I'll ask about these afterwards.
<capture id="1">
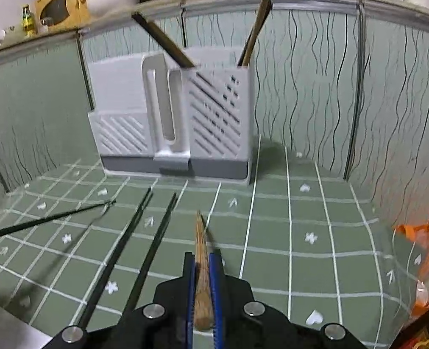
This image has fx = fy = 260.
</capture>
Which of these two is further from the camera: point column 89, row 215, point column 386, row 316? point column 89, row 215
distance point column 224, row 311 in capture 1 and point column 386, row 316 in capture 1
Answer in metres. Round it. 0.21
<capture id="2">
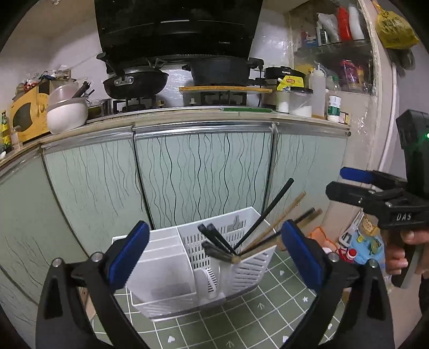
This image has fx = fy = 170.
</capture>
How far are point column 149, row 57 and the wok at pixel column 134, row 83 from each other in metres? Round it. 0.40
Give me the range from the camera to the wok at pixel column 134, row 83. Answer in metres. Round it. 0.53
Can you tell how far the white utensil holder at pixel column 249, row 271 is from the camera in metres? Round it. 0.23
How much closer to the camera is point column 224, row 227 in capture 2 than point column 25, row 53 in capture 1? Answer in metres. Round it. 0.33
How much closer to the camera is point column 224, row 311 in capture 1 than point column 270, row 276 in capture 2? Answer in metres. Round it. 0.25
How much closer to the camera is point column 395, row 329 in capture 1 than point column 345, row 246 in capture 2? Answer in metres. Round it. 0.39
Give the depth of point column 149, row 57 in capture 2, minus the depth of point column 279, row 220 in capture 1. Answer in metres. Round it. 0.43
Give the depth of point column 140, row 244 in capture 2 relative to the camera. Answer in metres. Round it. 0.09
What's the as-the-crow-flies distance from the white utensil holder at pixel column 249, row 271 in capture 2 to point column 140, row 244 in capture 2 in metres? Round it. 0.20
